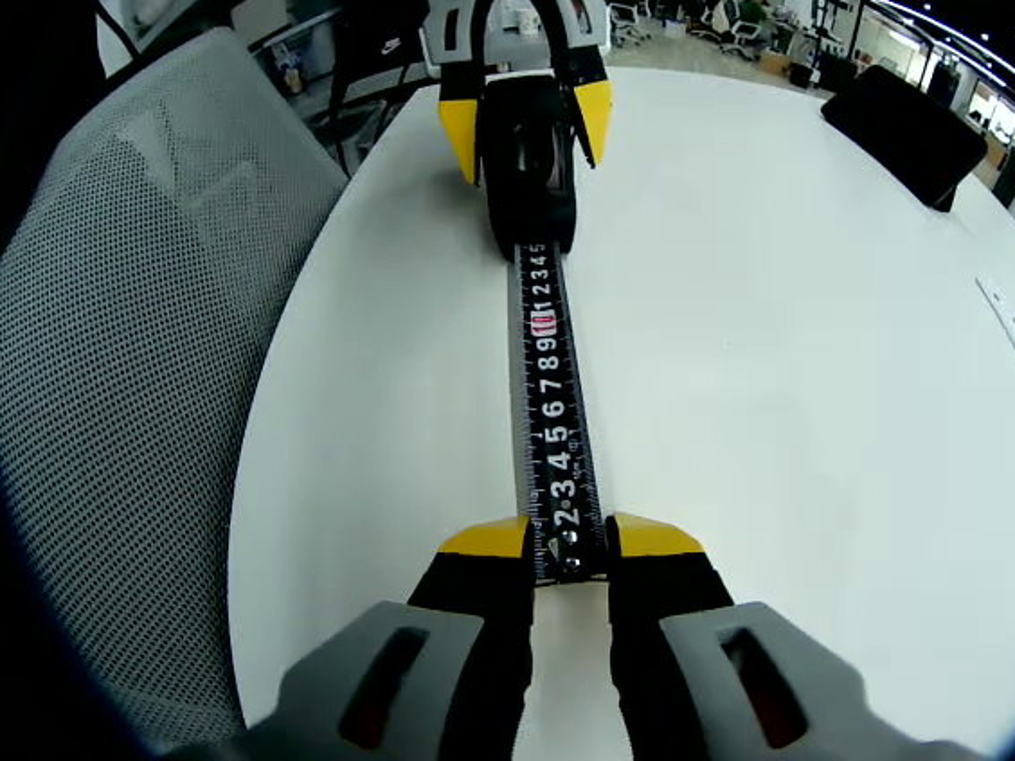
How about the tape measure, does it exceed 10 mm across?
Yep.
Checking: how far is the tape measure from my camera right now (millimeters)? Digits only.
120
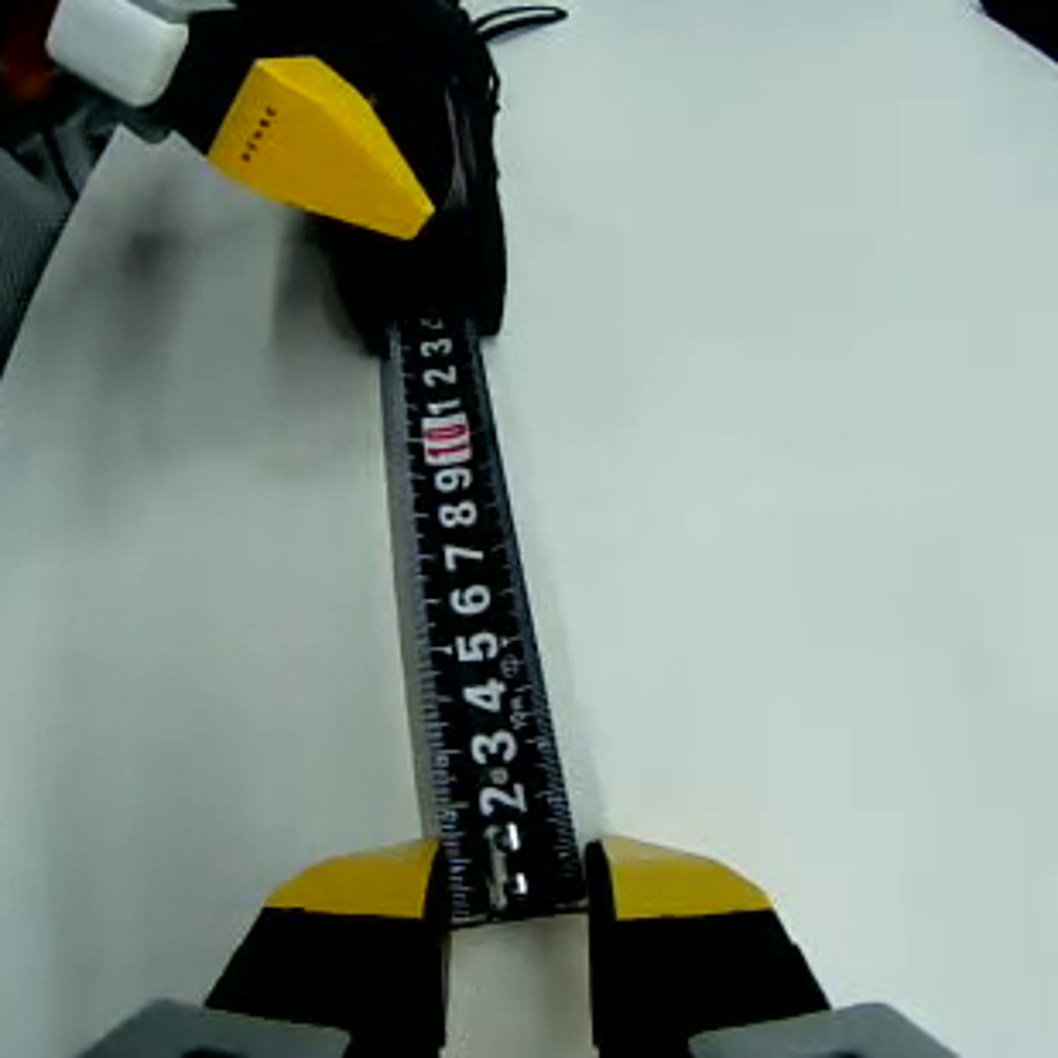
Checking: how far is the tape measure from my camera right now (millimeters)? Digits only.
118
